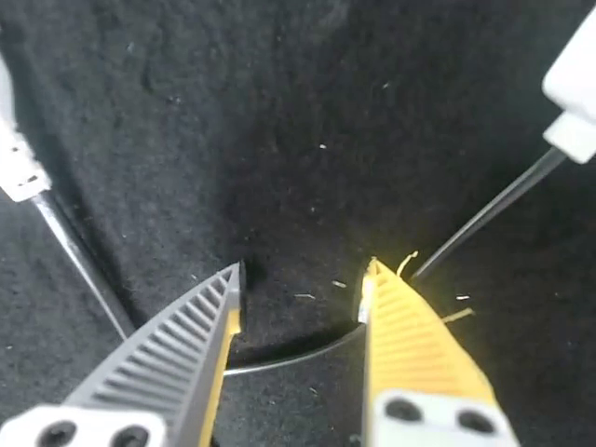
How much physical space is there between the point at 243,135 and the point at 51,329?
90 mm

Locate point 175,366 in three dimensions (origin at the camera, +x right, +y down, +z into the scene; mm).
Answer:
(-23, 31, 88)

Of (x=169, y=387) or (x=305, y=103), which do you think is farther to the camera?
(x=305, y=103)

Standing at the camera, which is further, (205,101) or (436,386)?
(205,101)

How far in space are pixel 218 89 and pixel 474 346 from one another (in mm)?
115

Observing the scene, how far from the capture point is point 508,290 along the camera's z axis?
5.21 inches

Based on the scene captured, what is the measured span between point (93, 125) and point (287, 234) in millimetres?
60

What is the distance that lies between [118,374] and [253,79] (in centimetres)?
7.4

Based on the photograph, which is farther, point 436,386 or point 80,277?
point 80,277

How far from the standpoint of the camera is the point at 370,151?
115 millimetres

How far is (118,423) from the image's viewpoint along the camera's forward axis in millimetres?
71

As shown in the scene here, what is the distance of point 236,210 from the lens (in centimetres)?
12.2

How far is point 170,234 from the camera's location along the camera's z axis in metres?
0.125

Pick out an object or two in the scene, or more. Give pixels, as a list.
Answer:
- black cable [281, 362]

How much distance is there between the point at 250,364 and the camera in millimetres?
144

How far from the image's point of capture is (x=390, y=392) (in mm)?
79

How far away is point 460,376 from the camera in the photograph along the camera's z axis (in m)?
0.084

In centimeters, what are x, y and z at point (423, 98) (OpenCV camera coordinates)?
(3.5, -3.1, 10.9)
